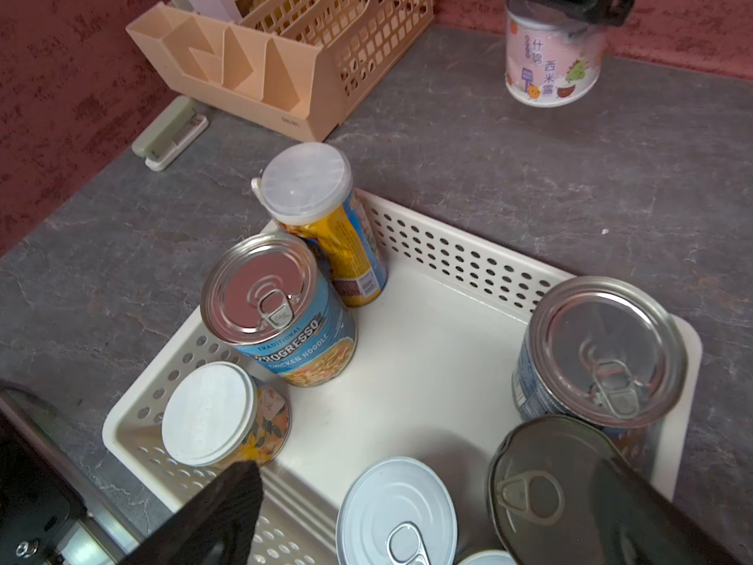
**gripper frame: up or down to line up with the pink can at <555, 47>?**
Up.

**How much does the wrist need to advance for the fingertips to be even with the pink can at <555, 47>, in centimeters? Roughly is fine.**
Approx. 26 cm.

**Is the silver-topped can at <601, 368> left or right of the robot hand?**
Right.

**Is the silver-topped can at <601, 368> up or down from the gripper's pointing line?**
Down.

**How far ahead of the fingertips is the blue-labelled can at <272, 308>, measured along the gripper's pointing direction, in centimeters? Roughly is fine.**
Approx. 15 cm.

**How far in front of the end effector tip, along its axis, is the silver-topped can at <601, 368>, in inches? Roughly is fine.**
Approx. 4 in.

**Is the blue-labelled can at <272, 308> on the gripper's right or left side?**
Left.

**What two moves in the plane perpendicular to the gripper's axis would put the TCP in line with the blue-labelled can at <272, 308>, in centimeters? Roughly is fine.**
11 cm left / 4 cm down.

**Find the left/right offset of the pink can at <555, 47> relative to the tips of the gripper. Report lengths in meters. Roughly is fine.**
0.10 m right.

